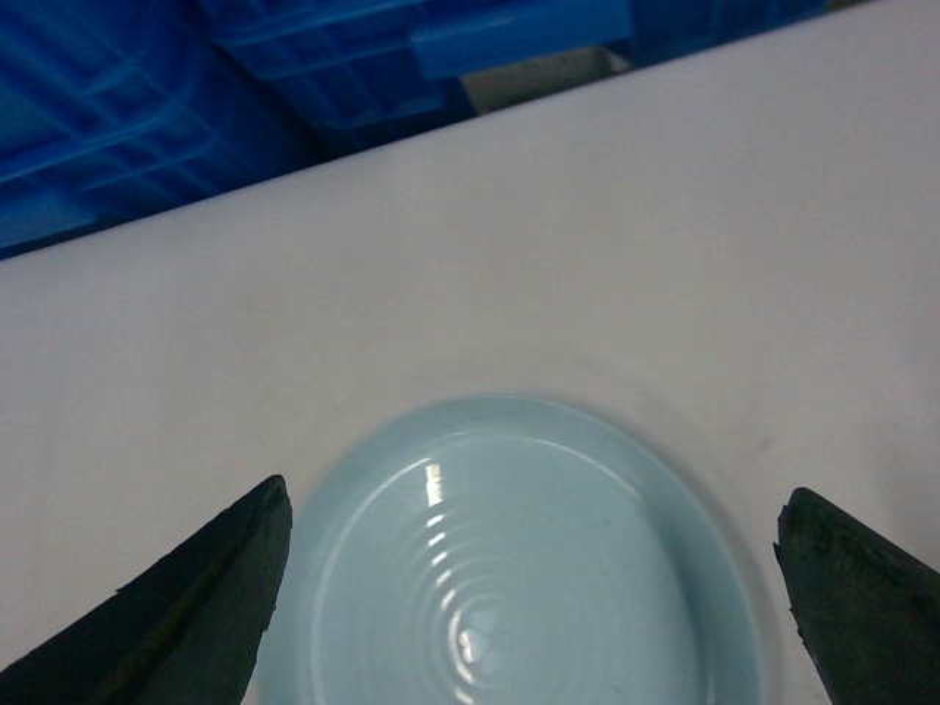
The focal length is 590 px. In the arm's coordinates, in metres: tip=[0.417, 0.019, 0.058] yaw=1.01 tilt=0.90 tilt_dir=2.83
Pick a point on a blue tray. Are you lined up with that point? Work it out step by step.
Blue tray: at (514, 564)
Spot straight below the gripper: (614, 541)
Gap right in the image ≈ -0.039 m
Gap up in the image ≈ -0.009 m
Image right, in the arm's axes = (cos(yaw), sin(yaw)) = (cos(1.01), sin(1.01)) = (0.532, 0.847)
Image up, in the arm's axes = (-sin(yaw), cos(yaw)) = (-0.847, 0.532)
Move = gap right * image right + gap up * image up = -0.039 * (0.532, 0.847) + (-0.009) * (-0.847, 0.532) = (-0.013, -0.038) m
Target = tip + move = (0.417, 0.019) + (-0.013, -0.038) = (0.404, -0.019) m
Length of the move = sqrt((-0.013)^2 + (-0.038)^2) = 0.040 m
Lined up (within 0.02 m)? 0.040 >= 0.02, so no
